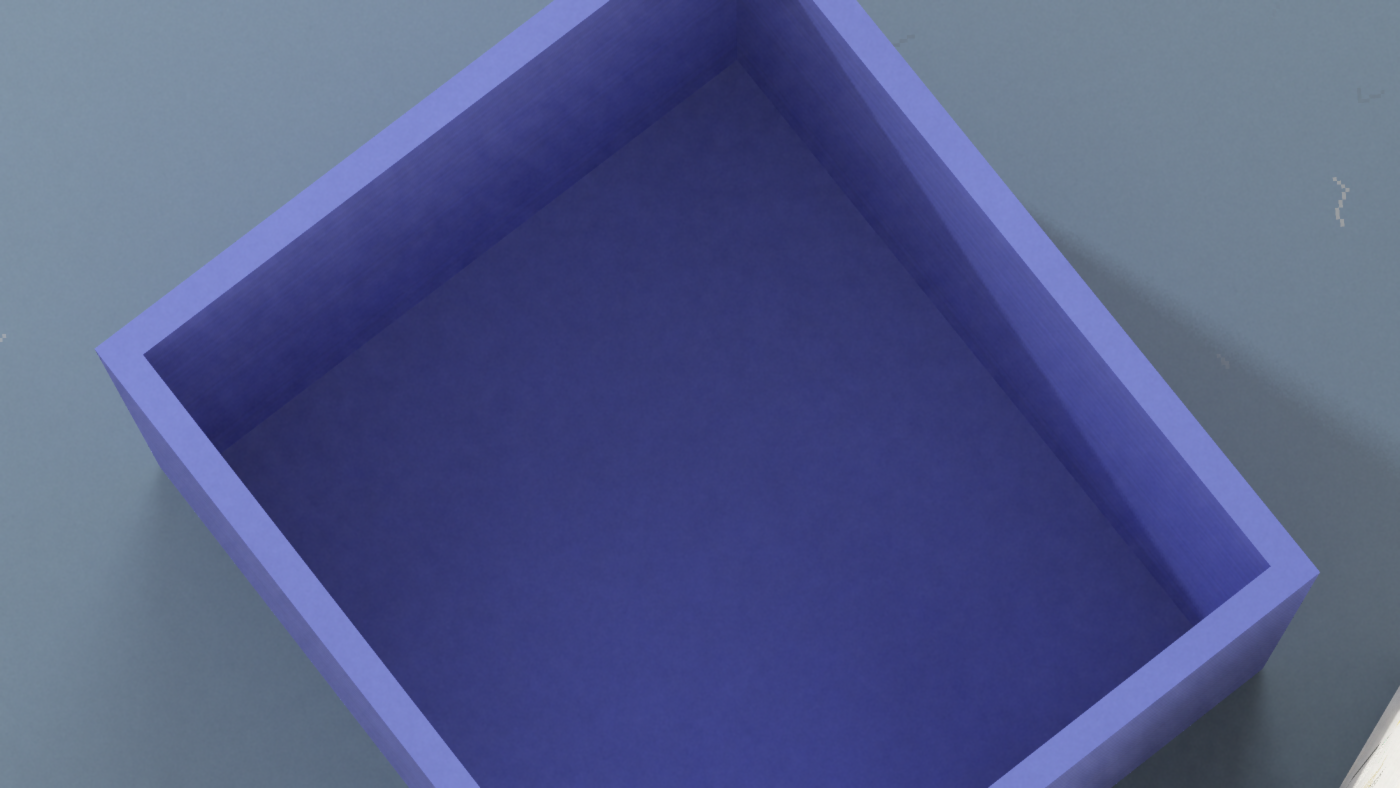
What's the distance from my viewpoint to the spot at <62, 368>?
83.1 cm.
Checking: how far is the spot at <296, 423> from the spot at <317, 155>?
3.8 cm.
Tell me if the spot at <317, 155> is beyond 200 cm from the camera. (Y/N)
N.
